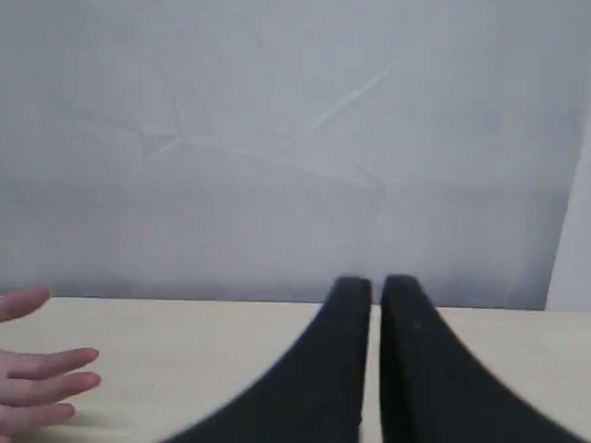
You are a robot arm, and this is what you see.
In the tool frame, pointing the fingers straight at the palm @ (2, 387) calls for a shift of 26.0 cm to the left and 21.6 cm down.
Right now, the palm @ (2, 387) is 41.2 cm from the gripper tips.
